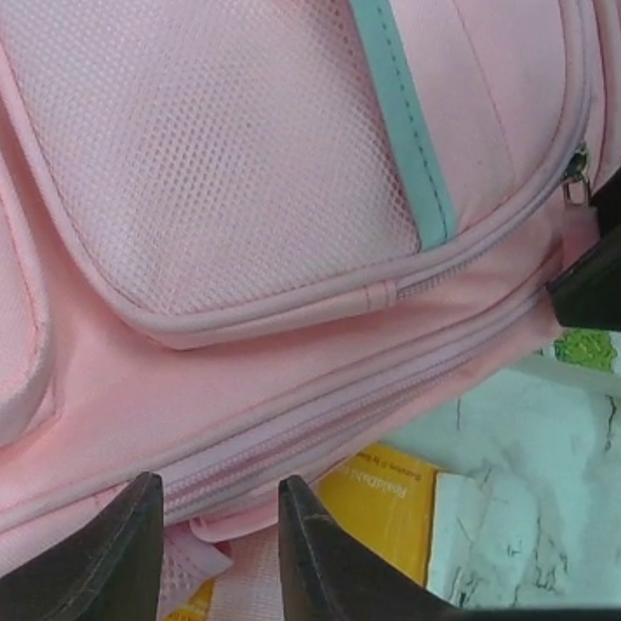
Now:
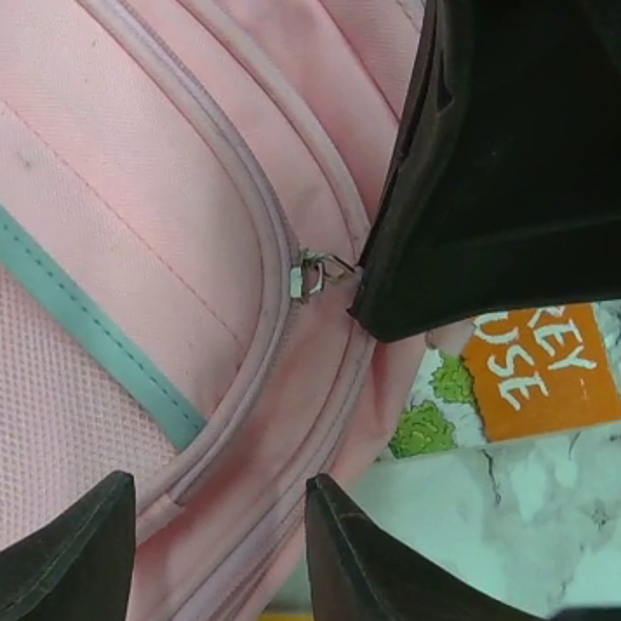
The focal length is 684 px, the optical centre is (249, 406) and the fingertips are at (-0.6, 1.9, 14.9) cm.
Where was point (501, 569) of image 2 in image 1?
[588, 509]
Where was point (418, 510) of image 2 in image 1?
[537, 425]
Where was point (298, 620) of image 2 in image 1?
[404, 459]
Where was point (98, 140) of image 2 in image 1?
out of view
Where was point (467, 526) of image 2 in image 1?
[573, 457]
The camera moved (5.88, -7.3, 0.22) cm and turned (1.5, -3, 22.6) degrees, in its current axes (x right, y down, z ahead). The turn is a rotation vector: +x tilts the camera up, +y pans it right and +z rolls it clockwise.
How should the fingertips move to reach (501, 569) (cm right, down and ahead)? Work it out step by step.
Same point in image 1: (588, 509)
Lens distortion: small
With the camera's turn undone = (588, 509) rotated by (-1.5, 3, -22.6) degrees = (651, 380)
Shift in y = 380 - 569 = -189 px
Pixels from centre = 380 - 406 = -26 px
Depth = (focal length × move down - pixels from centre × move ahead) / shift = (684 × (-7.3) - (-26) × 0.22) / (-189) = (-4993.2 - (-5.72)) / (-189) = -4987.48 / (-189) = 26.4 cm
Right of the camera = (x - centre x) × depth / focal length = (501 - 249) × 26.4 / 684 = 9.7 cm
Down from the camera = (y - centre y) × depth / focal length = (569 - 406) × 26.4 / 684 = 6.3 cm
Offset = (right, down, depth) - fingertips = (9.7, 6.3, 26.4) - (-0.6, 1.9, 14.9) = (10.3, 4.4, 11.5) cm
If I closed now, would that point be between the fingertips? no
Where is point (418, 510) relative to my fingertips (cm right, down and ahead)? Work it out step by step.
Same point in image 1: (537, 425)
Lens distortion: small
With the camera's turn undone = (537, 425) rotated by (-1.5, 3, -22.6) degrees = (567, 321)
Shift in y = 321 - 510 = -189 px
Pixels from centre = 321 - 406 = -85 px
Depth = (focal length × move down - pixels from centre × move ahead) / shift = (684 × (-7.3) - (-85) × 0.22) / (-189) = (-4993.2 - (-18.7)) / (-189) = -4974.5 / (-189) = 26.3 cm
Right of the camera = (x - centre x) × depth / focal length = (418 - 249) × 26.3 / 684 = 6.5 cm
Down from the camera = (y - centre y) × depth / focal length = (510 - 406) × 26.3 / 684 = 4.0 cm
Offset = (right, down, depth) - fingertips = (6.5, 4.0, 26.3) - (-0.6, 1.9, 14.9) = (7.1, 2.1, 11.4) cm
If I closed now, would that point be between the fingertips? no
